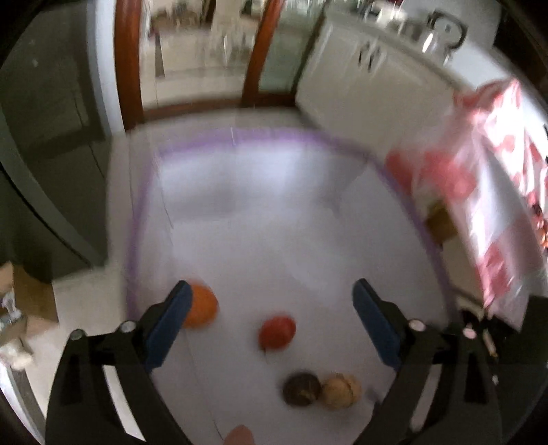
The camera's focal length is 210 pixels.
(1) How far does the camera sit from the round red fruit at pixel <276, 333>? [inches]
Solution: ~7.1 in
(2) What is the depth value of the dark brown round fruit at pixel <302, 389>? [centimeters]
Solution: ~15.9 cm
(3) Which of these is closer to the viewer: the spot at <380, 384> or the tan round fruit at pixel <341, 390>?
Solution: the tan round fruit at pixel <341, 390>
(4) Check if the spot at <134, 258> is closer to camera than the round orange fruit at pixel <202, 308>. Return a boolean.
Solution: true
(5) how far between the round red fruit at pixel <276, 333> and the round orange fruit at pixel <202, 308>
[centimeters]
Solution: ~7.2 cm
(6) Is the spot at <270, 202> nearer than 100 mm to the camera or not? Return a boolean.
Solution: false
